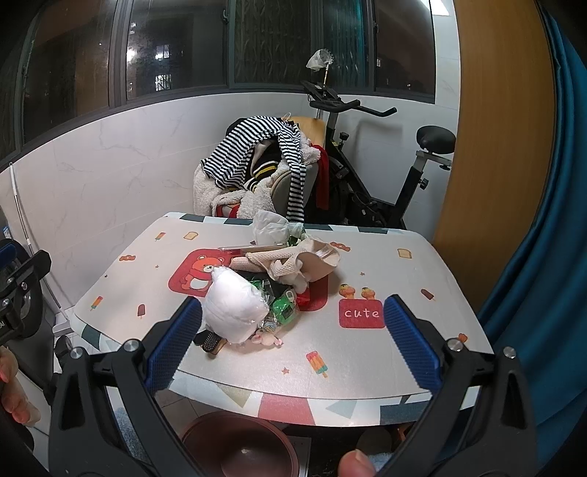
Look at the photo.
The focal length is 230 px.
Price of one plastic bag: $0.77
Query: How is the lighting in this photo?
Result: Bright indoor lighting
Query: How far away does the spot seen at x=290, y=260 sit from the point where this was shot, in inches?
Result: 14.8 in
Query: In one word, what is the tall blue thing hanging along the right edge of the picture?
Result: Curtain
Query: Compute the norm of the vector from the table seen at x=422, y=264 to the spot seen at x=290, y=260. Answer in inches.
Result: 15.7 in
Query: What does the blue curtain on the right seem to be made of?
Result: It seems to be made of fabric.
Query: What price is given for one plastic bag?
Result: $0.77
